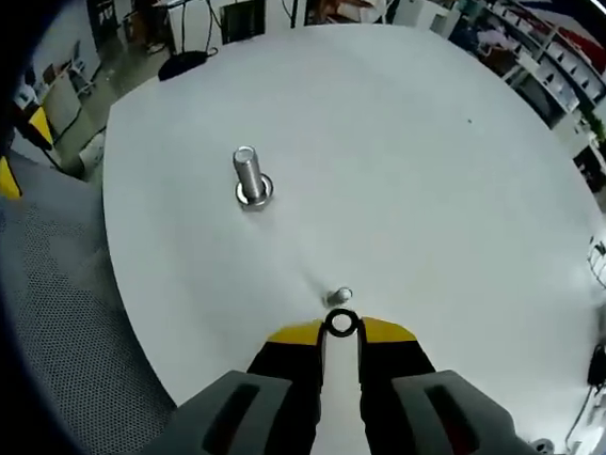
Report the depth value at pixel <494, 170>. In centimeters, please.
About 26.5 cm from the camera.
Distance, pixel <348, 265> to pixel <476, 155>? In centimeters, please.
approx 29.1 cm
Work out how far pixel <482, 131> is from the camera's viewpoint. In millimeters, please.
About 303 mm from the camera.
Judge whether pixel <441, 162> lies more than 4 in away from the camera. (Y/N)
Y.
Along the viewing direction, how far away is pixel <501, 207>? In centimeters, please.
23.7 cm or so.
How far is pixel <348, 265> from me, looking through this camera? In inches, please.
That's 8.1 in.
